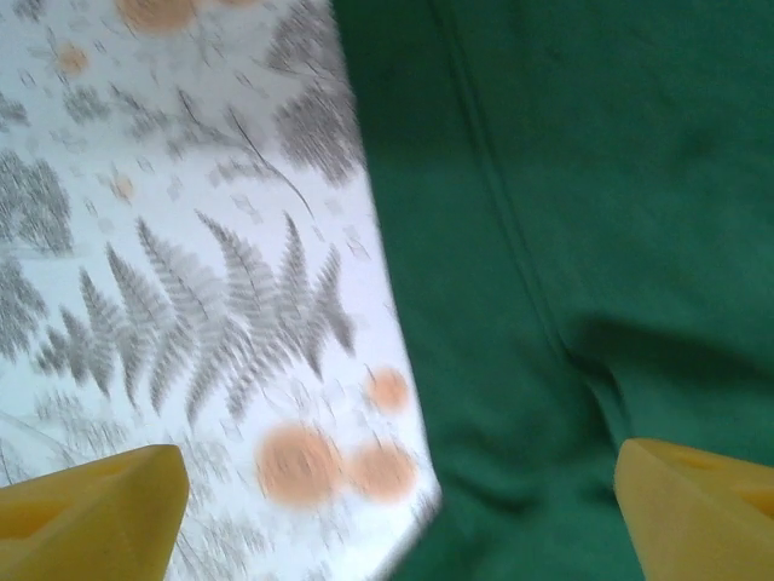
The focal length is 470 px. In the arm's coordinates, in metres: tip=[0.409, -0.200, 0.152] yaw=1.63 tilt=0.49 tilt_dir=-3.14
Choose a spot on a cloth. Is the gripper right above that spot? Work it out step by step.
Cloth: at (571, 160)
Going straight down, the gripper lands at: (391, 373)
Error right in the picture: about 0.087 m
Error up in the picture: about 0.099 m
Picture right, in the arm's axes = (cos(yaw), sin(yaw)) = (cos(1.63), sin(1.63)) = (-0.059, 0.998)
Picture up, in the arm's axes = (-sin(yaw), cos(yaw)) = (-0.998, -0.059)
Move = error right * picture right + error up * picture up = 0.087 * (-0.059, 0.998) + 0.099 * (-0.998, -0.059) = (-0.104, 0.081) m
Goal = tip + move = (0.409, -0.200) + (-0.104, 0.081) = (0.305, -0.119) m
Distance to move = sqrt((-0.104)^2 + 0.081^2) = 0.132 m
Lined up (within 0.02 m)? 0.132 >= 0.02, so no
